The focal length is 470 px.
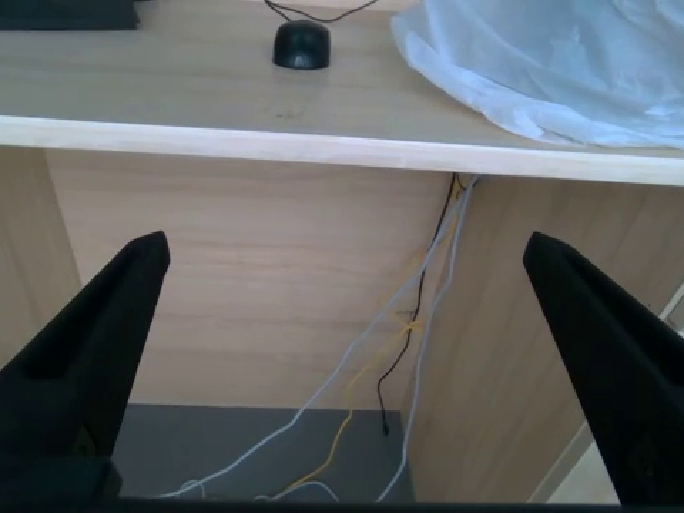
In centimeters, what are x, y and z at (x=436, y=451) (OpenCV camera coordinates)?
(19.8, 41.3, 97.8)

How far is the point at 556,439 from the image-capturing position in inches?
22.77

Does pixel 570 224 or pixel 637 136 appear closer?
pixel 637 136

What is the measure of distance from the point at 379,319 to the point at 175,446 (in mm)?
599

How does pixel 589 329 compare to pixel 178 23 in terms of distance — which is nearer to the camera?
pixel 589 329

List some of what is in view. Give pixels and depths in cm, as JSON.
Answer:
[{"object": "bag", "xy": [587, 64], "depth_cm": 29.1}]

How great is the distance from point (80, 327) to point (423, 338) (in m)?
1.021

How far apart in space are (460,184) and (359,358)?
49.4 cm

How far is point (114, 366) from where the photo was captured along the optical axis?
0.297ft

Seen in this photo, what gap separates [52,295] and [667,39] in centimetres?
92.3

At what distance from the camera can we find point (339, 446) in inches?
45.30

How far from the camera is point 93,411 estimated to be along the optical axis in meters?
0.081

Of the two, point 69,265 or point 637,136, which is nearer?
point 637,136

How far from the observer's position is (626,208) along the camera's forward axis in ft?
1.564

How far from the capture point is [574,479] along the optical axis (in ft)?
1.845

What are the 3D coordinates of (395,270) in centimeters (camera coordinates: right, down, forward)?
(10.7, 3.1, 96.4)

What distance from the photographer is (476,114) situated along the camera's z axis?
13.65 inches

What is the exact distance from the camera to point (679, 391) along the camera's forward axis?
0.082 m
